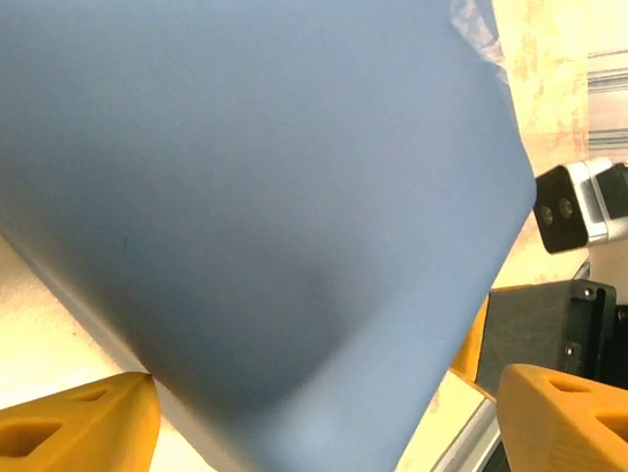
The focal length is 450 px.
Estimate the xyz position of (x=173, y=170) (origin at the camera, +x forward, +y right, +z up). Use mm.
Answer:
(72, -23, 11)

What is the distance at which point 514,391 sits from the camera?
8.7 cm

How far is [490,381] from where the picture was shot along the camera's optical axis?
0.178 m

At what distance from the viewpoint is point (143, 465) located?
9.0 cm

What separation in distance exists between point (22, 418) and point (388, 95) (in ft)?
0.317

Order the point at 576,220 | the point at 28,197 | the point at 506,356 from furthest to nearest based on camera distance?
the point at 576,220
the point at 506,356
the point at 28,197

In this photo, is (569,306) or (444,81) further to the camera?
(569,306)

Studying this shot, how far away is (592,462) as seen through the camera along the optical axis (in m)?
0.063

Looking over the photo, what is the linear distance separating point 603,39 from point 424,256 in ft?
1.891

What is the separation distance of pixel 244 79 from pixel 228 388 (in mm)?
57

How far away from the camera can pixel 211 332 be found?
0.267ft

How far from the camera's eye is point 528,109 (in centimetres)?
37.1

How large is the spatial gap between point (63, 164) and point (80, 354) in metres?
0.091

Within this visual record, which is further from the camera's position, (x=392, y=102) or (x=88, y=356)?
(x=88, y=356)

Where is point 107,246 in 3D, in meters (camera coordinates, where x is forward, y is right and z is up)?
(0.068, -0.031, -0.002)

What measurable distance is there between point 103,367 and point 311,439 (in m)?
0.077

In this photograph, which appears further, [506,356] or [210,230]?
[506,356]

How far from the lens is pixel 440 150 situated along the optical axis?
0.402ft

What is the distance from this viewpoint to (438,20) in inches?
4.65

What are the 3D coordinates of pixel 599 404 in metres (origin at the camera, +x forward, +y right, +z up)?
(0.072, 0.046, -0.027)

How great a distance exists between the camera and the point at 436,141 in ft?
0.396

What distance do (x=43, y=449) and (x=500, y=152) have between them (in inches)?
5.59

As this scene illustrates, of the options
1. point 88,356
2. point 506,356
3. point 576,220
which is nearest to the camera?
point 88,356
